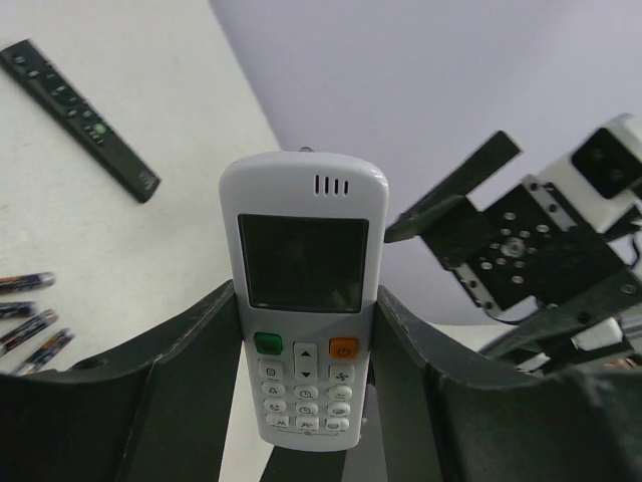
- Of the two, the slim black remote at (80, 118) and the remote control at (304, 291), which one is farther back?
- The slim black remote
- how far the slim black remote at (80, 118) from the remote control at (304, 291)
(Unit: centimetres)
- 30.8 centimetres
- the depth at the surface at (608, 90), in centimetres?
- 65.8 centimetres
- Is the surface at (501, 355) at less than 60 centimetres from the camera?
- Yes
